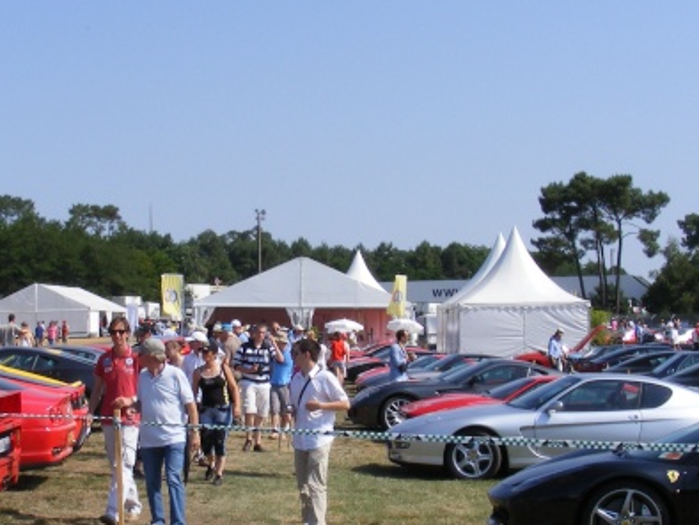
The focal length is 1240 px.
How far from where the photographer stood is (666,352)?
2708cm

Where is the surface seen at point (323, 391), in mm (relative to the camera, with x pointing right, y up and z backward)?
(-210, -1041, -10017)

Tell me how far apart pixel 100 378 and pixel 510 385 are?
786cm

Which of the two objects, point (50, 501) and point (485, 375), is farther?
point (485, 375)

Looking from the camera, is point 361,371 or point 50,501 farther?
point 361,371

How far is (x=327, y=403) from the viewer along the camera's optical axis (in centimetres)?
995

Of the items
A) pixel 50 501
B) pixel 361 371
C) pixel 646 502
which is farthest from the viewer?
pixel 361 371

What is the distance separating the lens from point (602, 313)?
209 feet

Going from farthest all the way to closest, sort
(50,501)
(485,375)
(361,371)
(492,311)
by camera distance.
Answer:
(492,311)
(361,371)
(485,375)
(50,501)

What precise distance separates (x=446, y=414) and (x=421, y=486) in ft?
3.85

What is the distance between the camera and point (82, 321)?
5843 cm

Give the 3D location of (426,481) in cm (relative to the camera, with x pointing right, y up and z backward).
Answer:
(88, -251, -1426)

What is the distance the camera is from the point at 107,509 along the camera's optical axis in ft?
35.3

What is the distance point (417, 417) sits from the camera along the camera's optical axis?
15063 mm

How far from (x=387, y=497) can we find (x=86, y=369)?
25.6ft

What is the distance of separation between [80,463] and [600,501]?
791cm

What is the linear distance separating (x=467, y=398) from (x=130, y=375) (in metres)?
6.58

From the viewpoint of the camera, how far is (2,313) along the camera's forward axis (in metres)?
57.6

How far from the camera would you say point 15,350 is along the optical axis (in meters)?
19.4

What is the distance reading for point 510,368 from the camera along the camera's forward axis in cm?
2072

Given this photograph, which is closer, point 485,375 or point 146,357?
point 146,357

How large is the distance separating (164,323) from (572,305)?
1367 centimetres

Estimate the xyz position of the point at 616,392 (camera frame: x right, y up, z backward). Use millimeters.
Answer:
(2946, -1453, -13984)
